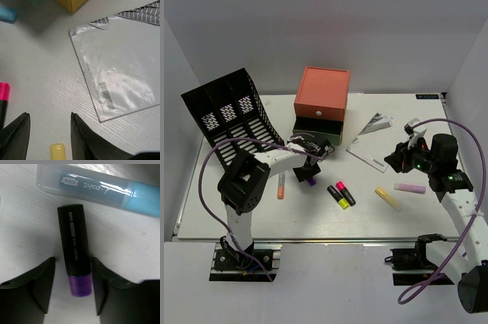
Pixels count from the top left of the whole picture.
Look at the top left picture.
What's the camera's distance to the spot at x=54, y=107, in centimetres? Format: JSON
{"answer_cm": 34.4}
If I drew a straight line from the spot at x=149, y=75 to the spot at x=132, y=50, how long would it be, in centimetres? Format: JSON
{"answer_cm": 5.2}
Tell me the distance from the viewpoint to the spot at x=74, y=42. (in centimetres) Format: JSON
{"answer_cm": 37.7}
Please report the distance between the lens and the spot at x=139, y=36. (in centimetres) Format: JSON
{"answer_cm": 37.5}
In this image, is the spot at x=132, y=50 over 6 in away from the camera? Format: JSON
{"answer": true}
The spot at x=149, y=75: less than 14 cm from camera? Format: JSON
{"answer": false}
